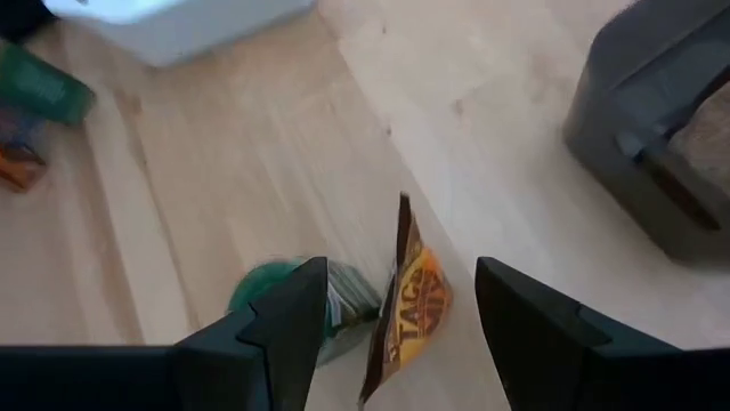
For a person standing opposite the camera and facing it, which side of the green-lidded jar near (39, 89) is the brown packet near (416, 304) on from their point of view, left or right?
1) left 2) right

1)

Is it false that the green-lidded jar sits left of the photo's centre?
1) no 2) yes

1)

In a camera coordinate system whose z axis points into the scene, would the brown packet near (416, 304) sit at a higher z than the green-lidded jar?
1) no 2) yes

1)

